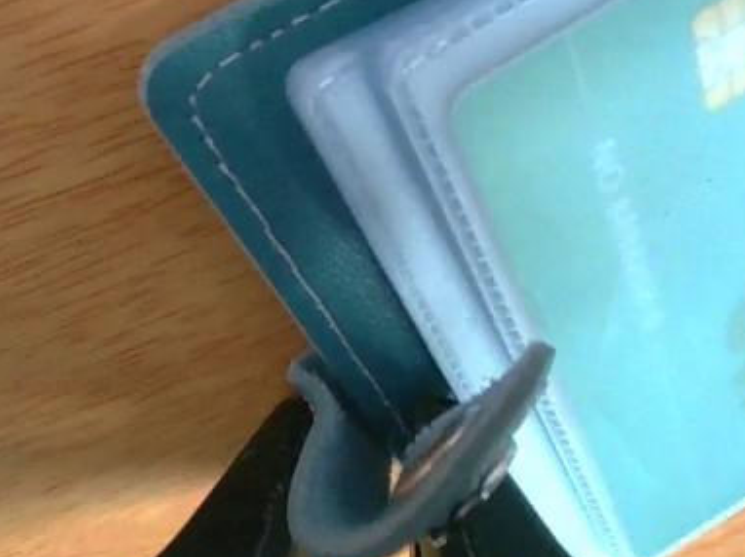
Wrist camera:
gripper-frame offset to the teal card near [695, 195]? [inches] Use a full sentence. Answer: Seen from the gripper's frame, the fingertips reach the teal card near [695, 195] by moving 1.3 in to the right, 1.4 in up and 0.0 in back.
